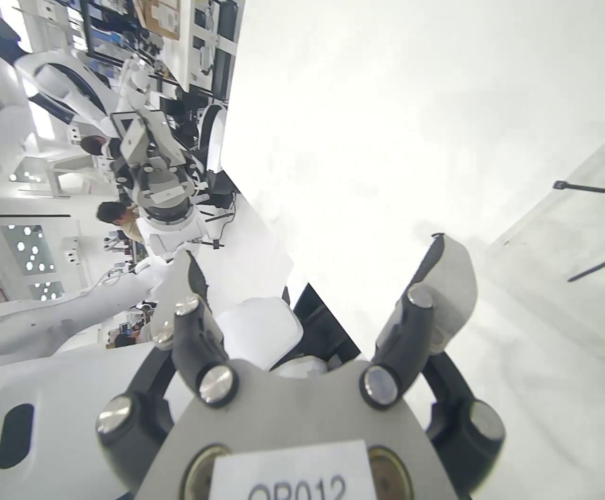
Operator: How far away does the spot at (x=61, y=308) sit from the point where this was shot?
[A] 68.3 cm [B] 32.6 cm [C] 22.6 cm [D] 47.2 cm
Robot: [D]
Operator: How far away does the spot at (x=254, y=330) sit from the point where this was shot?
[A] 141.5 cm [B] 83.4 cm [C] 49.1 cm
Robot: [C]
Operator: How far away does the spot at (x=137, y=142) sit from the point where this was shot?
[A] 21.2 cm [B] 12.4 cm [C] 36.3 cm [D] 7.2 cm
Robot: [A]
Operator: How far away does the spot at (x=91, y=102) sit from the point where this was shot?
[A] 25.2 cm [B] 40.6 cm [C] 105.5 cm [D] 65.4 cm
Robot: [C]
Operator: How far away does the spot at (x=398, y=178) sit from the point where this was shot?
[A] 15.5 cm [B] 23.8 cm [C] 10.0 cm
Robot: [B]
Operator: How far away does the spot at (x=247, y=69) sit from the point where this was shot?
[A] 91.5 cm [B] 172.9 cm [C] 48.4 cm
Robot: [C]
